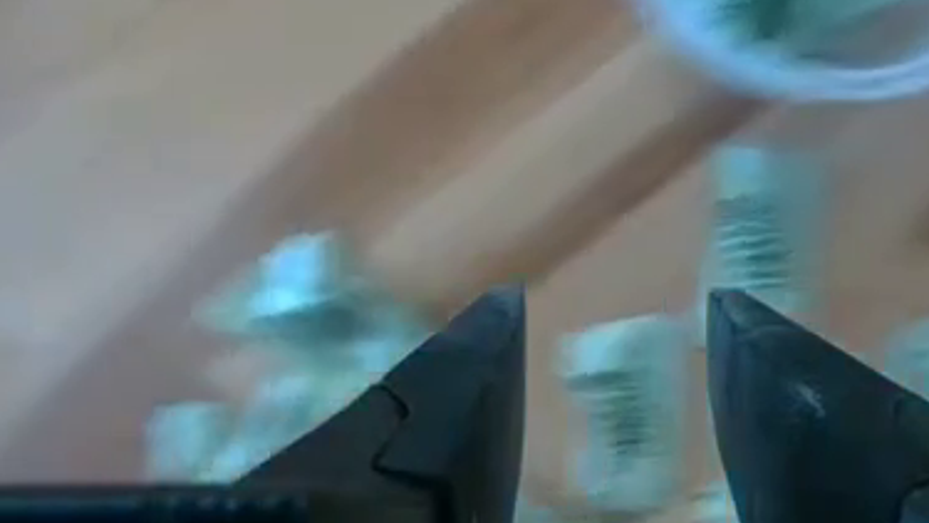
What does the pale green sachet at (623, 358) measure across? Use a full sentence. The real width of the pale green sachet at (623, 358) is roughly 3.1cm.
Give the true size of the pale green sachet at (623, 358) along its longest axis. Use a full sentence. The longest side of the pale green sachet at (623, 358) is approximately 5.9cm.
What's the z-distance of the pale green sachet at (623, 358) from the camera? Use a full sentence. Measured from the camera, the pale green sachet at (623, 358) is 25.0cm away.
